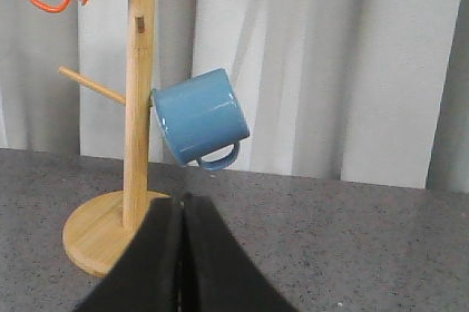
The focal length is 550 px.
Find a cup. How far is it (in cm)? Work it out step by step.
Position in the image: (199, 116)
Endpoints: (164, 137), (241, 111)
Apparent size = √((241 - 164)² + (137 - 111)²) = 81 px
Actual size ≈ 6.8 cm
Distance from the camera = focal length × actual size / apparent size = 550 × 6.8 / 81 = 46.2 cm
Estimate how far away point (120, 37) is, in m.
0.627
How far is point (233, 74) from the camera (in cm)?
61.6
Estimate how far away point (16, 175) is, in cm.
62.7
